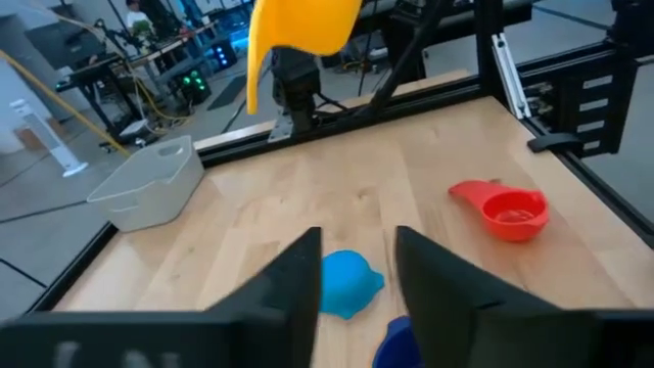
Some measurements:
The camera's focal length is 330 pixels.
**Tell me by how much the spot at pixel (x=377, y=23) is farther from the camera than the spot at pixel (x=86, y=348). No need to be exact.**
87 centimeters

**How far away does the spot at pixel (x=523, y=123) sit from the point where this was shot? No need to be exact.**
51 centimeters

**the depth at the spot at pixel (x=520, y=215)? No need to be exact.**
34 centimeters

**I'd like the distance from the camera to the spot at pixel (x=406, y=269). No need to be exact.**
9 centimeters

**From this vantage point, how far off is the spot at pixel (x=357, y=122)? No need to be exact.**
65 centimeters

